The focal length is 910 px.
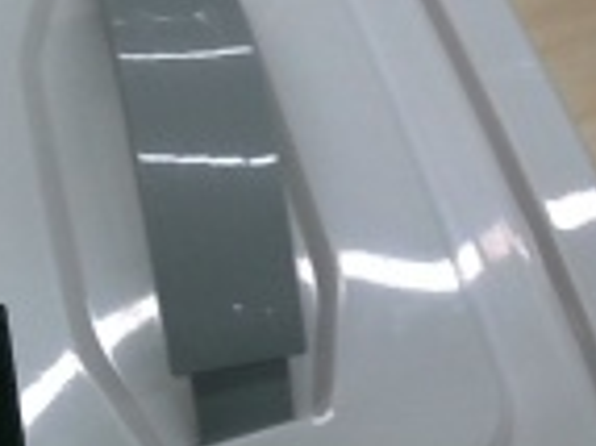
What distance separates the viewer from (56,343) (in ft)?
0.566

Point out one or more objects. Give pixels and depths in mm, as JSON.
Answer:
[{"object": "lid", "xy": [210, 273], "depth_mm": 154}, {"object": "grey handle", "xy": [197, 185], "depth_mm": 154}]

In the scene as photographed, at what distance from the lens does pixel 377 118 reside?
0.667ft

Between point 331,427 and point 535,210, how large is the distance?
0.204ft

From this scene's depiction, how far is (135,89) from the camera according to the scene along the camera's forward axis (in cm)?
15.6

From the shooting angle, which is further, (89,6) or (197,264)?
(89,6)

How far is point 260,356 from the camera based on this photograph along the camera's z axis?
15.6cm

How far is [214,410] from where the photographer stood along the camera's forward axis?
15.9 cm

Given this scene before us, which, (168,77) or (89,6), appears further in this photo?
(89,6)

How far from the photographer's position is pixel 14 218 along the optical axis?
19.0 centimetres

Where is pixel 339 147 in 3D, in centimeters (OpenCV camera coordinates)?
(1.0, -1.6, 19.9)

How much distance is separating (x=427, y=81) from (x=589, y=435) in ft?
0.294

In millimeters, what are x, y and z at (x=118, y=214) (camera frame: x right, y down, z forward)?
(-37, -1, 192)

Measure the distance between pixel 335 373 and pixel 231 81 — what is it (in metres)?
0.056

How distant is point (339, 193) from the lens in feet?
0.625

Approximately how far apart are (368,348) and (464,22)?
0.278 feet

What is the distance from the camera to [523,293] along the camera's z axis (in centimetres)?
17.7
